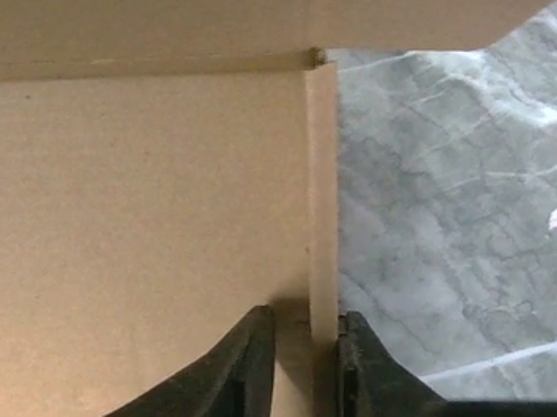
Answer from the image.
Question: Does the plain brown cardboard paper box at 38,242 lie closer than 3 centimetres to the tips of the claw? Return a boolean.
Answer: false

